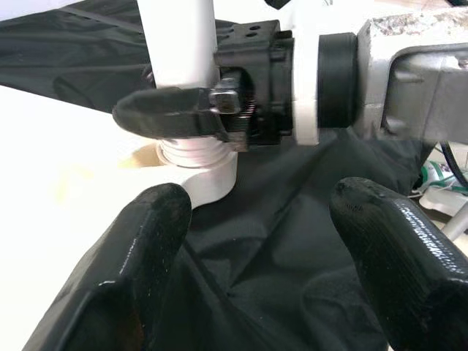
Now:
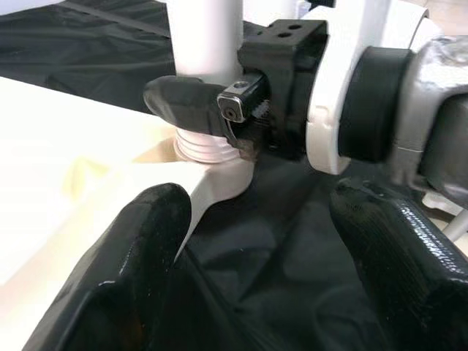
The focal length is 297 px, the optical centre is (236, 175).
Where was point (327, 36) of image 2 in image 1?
moved
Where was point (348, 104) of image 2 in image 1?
moved
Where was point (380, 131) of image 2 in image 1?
moved
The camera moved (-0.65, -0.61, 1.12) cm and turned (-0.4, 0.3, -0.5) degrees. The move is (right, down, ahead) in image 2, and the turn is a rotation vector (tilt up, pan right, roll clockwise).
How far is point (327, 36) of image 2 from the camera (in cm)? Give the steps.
Same point in image 1: it moved, so can't triangulate
Depth ≈ 11.0 cm
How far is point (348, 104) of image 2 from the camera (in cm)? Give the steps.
Same point in image 1: it moved, so can't triangulate
Depth ≈ 10.3 cm
